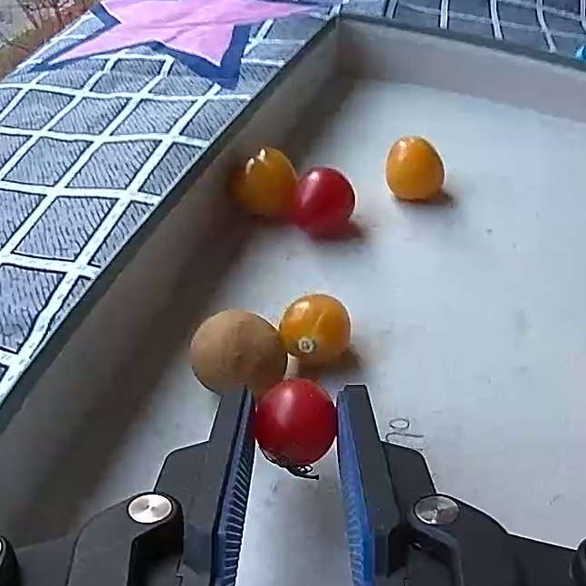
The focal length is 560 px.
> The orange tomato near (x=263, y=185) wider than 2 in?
Nope.
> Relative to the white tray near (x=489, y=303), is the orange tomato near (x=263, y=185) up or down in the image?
up
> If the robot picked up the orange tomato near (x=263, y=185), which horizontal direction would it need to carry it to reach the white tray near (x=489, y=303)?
right
